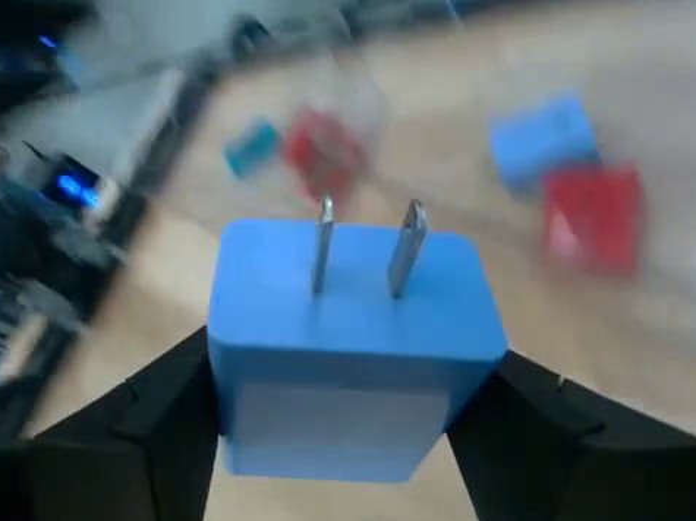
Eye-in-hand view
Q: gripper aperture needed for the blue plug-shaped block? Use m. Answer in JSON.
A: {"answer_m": 0.047}
